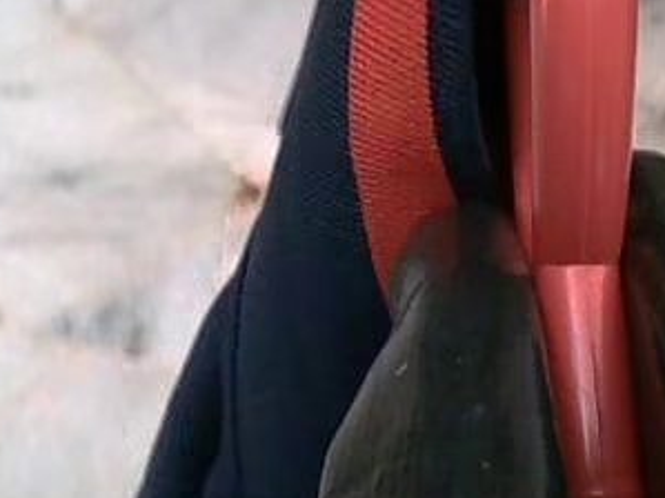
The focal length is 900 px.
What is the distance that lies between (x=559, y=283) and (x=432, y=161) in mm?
26

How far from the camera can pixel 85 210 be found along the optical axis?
1.07 metres

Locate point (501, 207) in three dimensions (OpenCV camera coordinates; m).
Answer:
(0.016, -0.004, 0.086)

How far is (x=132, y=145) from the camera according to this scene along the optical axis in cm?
113.6

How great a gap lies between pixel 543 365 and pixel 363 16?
4.7 cm

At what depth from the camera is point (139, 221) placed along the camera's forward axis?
1.07 metres

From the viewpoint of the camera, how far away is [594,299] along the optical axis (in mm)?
70

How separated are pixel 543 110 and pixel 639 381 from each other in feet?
0.07

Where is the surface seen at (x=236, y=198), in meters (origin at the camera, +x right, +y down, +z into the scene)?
(-0.108, -0.057, 1.095)

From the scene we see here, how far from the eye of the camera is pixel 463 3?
3.38 inches

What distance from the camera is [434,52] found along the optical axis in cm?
8.9

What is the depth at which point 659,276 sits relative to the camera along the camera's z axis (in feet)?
0.22

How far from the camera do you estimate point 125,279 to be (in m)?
1.02

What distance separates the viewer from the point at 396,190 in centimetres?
9.7

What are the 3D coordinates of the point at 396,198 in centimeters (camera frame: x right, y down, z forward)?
(0.7, -0.5, 9.7)
